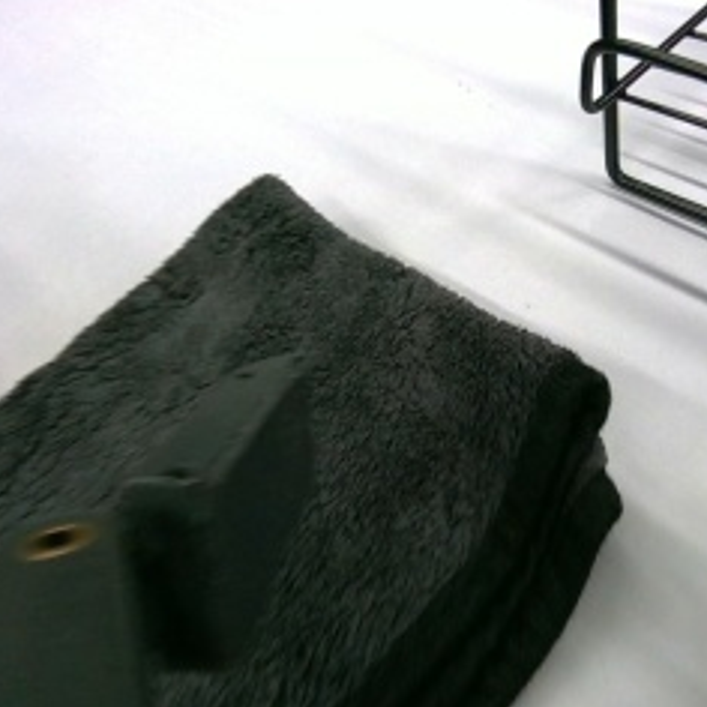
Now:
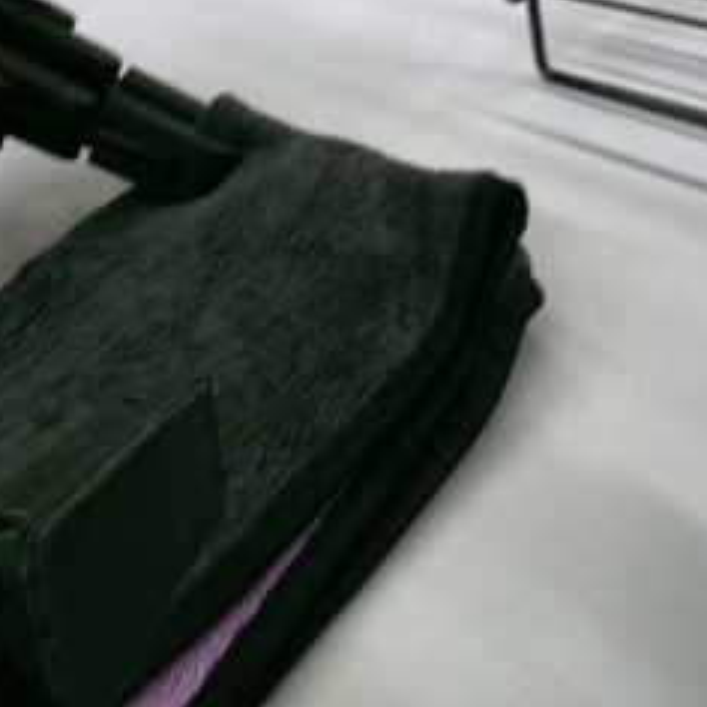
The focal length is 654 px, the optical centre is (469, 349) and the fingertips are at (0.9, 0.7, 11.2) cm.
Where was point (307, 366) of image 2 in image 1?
[337, 565]
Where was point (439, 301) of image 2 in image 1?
[497, 499]
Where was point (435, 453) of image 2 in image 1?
[486, 693]
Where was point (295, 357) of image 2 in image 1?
[324, 551]
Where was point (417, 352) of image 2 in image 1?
[469, 564]
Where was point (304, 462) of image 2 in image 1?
[331, 705]
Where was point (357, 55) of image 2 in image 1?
[406, 136]
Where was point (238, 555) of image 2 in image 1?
out of view
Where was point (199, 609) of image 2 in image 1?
out of view
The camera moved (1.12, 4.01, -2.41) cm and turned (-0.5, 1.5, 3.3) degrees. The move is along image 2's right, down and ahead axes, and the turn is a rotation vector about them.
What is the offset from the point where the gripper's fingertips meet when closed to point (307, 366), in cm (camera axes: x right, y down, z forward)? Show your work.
In image 1: (337, 565)
Lens distortion: small
Corrected for the turn = (337, 565) rotated by (0.5, -1.5, -3.3) degrees = (332, 568)
Disparity in y = 568 − 366 = 202 px
Pixels from centre = 568 − 349 = 219 px
Depth = (focal length × move down − pixels from centre × move ahead) ÷ disparity = (654 × 4.01 − 219 × (-2.41)) ÷ 202 = (2622.54 − (-527.79)) ÷ 202 = 3150.33 ÷ 202 = 15.6 cm
Right of the camera = (x − centre x) × depth ÷ focal length = (307 − 469) × 15.6 ÷ 654 = -3.9 cm
Down from the camera = (y − centre y) × depth ÷ focal length = (366 − 349) × 15.6 ÷ 654 = 0.4 cm
Offset = (right, down, depth) − fingertips = (-3.9, 0.4, 15.6) − (0.9, 0.7, 11.2) = (-4.8, -0.3, 4.4) cm
Between the fingers? no
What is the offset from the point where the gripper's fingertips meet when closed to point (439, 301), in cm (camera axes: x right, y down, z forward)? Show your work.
In image 1: (497, 499)
Lens distortion: small
Corrected for the turn = (497, 499) rotated by (0.5, -1.5, -3.3) degrees = (488, 492)
Disparity in y = 492 − 301 = 191 px
Pixels from centre = 492 − 349 = 143 px
Depth = (focal length × move down − pixels from centre × move ahead) ÷ disparity = (654 × 4.01 − 143 × (-2.41)) ÷ 191 = (2622.54 − (-344.63)) ÷ 191 = 2967.17 ÷ 191 = 15.5 cm
Right of the camera = (x − centre x) × depth ÷ focal length = (439 − 469) × 15.5 ÷ 654 = -0.7 cm
Down from the camera = (y − centre y) × depth ÷ focal length = (301 − 349) × 15.5 ÷ 654 = -1.1 cm
Offset = (right, down, depth) − fingertips = (-0.7, -1.1, 15.5) − (0.9, 0.7, 11.2) = (-1.6, -1.8, 4.3) cm
Between the fingers? no
